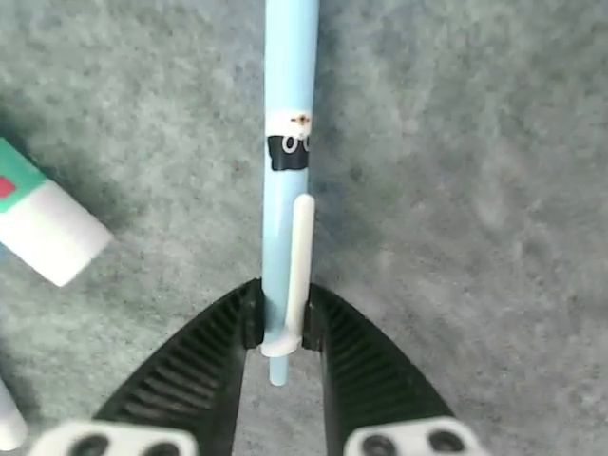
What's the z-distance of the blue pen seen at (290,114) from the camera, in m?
Its depth is about 0.097 m.

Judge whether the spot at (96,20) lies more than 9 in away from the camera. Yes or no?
No.

